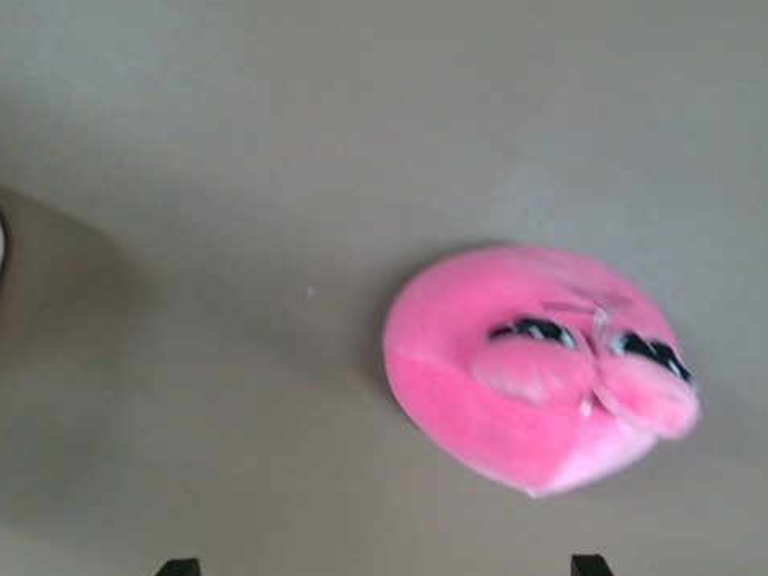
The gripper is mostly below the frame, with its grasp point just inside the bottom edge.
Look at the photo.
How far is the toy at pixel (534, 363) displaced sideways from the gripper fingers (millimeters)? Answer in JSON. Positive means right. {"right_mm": 60}
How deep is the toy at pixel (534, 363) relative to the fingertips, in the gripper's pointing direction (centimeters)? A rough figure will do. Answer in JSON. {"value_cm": 13}
